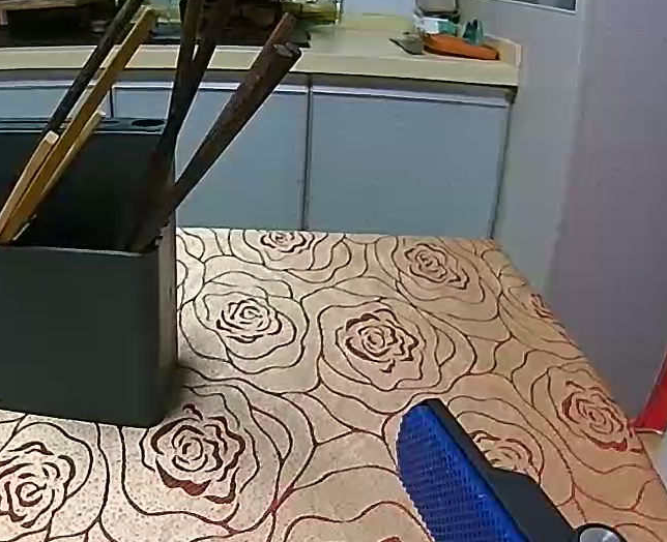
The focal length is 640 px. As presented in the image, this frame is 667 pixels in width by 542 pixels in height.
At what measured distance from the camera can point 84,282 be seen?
0.991 ft

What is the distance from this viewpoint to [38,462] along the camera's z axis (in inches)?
12.11

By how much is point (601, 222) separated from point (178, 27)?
953mm

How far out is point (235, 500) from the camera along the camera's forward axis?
310 millimetres

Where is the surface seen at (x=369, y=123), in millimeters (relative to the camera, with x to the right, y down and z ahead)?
(71, -263, 1143)

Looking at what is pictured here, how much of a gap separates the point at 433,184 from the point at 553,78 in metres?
0.332

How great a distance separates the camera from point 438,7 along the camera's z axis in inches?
58.07

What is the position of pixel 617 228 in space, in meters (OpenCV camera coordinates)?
(0.466, -0.060, 0.955)

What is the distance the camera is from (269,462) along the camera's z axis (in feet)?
1.115

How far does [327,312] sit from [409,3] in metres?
1.322

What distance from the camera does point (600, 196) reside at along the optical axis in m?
0.931

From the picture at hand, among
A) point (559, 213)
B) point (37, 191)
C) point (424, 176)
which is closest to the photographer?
point (37, 191)

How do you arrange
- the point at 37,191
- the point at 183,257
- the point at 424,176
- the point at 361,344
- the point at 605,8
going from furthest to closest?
the point at 424,176
the point at 605,8
the point at 183,257
the point at 361,344
the point at 37,191

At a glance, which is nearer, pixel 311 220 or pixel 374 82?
pixel 374 82

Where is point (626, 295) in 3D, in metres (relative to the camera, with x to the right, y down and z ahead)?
(0.508, 0.046, 1.010)

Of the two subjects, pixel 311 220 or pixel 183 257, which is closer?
pixel 183 257

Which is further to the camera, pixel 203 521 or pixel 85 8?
pixel 85 8

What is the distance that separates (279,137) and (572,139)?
0.526 metres

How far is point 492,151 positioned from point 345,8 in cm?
65.2

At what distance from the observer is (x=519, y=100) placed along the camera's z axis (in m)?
1.112

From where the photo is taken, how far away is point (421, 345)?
0.460 meters

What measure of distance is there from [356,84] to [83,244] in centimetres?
85.9

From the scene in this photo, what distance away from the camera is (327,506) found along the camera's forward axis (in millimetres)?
314
